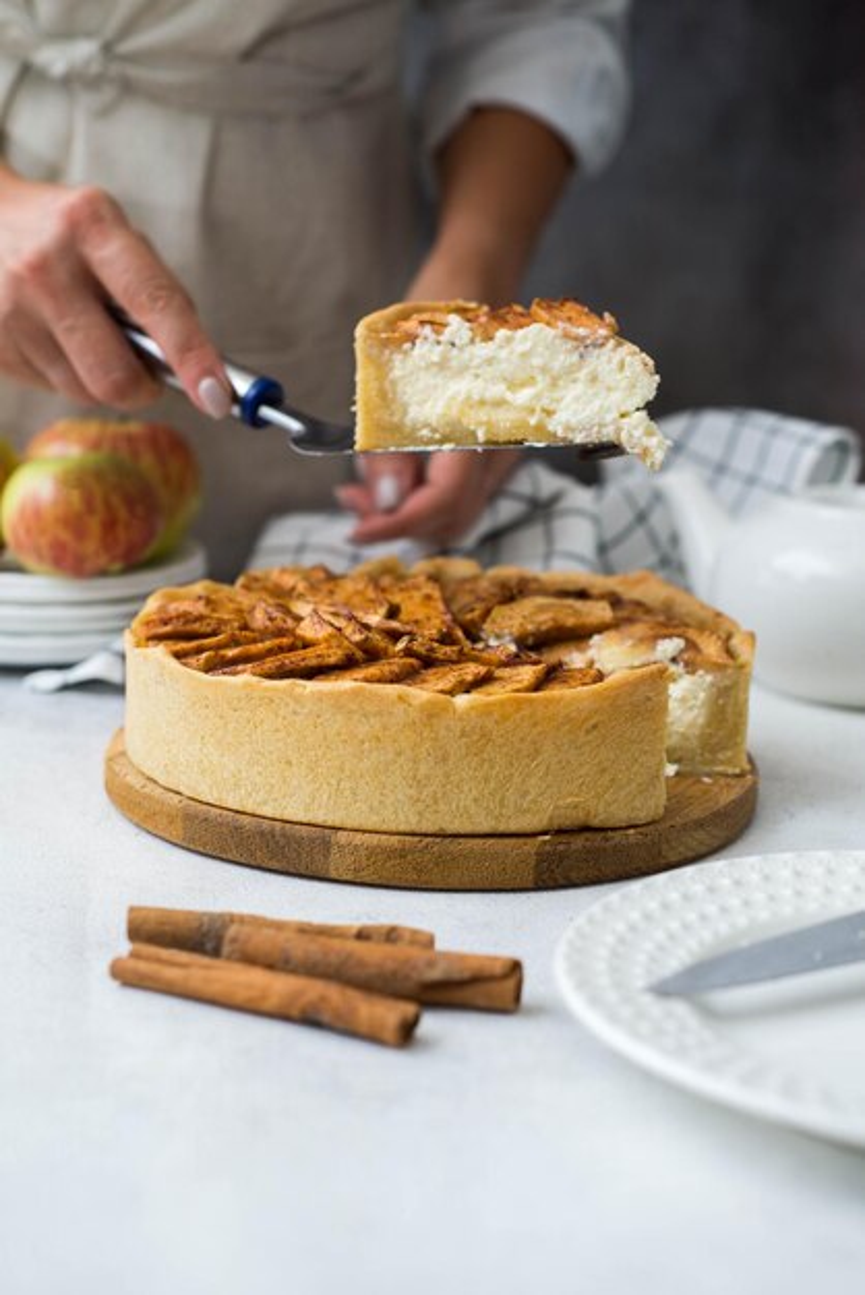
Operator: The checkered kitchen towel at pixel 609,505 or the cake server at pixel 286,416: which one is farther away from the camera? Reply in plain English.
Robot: The more distant is the checkered kitchen towel.
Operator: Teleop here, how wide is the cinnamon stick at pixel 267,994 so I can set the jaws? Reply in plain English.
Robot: About 0.5 inches across.
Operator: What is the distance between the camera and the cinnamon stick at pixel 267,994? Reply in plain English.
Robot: The cinnamon stick at pixel 267,994 sits about 30.5 inches away.
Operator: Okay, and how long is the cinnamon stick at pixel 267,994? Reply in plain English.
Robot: Approximately 3.6 inches.
